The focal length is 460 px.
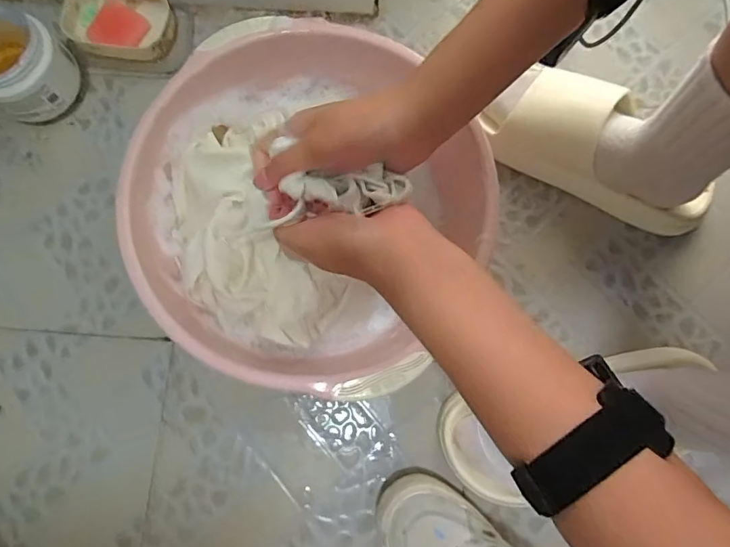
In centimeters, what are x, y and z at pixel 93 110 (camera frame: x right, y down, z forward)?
(-31.8, -19.1, 52.3)

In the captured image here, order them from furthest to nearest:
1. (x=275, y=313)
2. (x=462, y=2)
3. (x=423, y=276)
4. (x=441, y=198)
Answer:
(x=462, y=2) → (x=441, y=198) → (x=275, y=313) → (x=423, y=276)

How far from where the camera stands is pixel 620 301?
0.494 m

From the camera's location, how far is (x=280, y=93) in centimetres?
44.5

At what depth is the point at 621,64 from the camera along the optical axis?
550 mm

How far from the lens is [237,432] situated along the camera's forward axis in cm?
46.4

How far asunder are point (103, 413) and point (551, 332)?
0.463 meters

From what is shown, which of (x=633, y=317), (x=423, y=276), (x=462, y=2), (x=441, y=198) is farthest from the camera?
(x=462, y=2)

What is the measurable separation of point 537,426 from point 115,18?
62.0cm

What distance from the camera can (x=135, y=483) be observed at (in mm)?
452

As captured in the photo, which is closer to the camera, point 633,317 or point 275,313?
point 275,313

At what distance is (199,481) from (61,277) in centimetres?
25.9

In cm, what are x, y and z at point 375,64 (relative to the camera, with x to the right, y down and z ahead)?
(0.9, -19.1, 41.5)

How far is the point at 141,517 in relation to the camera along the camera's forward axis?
0.448 metres

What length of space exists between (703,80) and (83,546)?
25.58 inches

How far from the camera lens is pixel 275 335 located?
0.382 meters

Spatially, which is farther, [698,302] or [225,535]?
[698,302]

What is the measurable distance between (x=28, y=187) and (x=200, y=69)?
273mm

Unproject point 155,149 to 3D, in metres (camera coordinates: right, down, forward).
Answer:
(-0.184, -0.109, 0.396)

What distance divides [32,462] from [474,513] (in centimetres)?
42.6

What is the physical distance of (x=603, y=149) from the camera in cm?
43.4

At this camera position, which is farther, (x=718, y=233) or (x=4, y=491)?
(x=718, y=233)

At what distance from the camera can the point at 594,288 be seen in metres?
0.494
